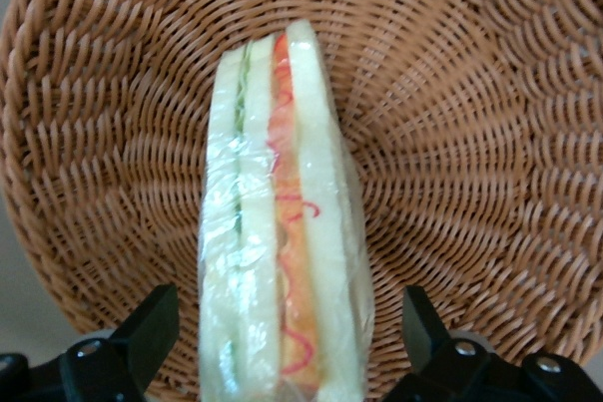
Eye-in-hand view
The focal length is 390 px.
In distance from the camera, the round reddish-brown basket at <480, 42> compared with the plastic-wrapped sandwich at <287, 286> is farther.
Best lateral move for the gripper to line up with the round reddish-brown basket at <480, 42>: right.
To place the round reddish-brown basket at <480, 42> at the plastic-wrapped sandwich at <287, 286>, the robot would have to move it horizontally to the left in the image.
For the plastic-wrapped sandwich at <287, 286> versus the round reddish-brown basket at <480, 42> in the camera frame, the vertical direction is down.
